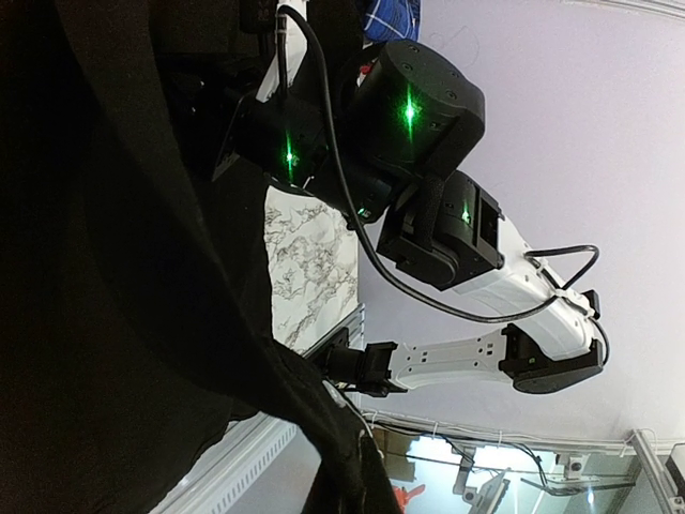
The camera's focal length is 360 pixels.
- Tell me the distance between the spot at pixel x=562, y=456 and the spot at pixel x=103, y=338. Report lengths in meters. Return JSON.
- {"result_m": 0.928}
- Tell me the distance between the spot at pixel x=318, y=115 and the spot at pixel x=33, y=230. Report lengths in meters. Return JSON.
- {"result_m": 0.193}
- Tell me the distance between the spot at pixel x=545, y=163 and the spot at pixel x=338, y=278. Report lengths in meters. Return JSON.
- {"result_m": 0.469}
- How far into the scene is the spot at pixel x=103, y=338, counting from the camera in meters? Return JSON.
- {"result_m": 0.210}
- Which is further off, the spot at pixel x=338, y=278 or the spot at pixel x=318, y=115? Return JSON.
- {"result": "spot at pixel x=338, y=278"}
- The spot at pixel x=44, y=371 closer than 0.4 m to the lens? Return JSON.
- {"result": true}
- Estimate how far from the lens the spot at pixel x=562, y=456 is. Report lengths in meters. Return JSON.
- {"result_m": 0.681}
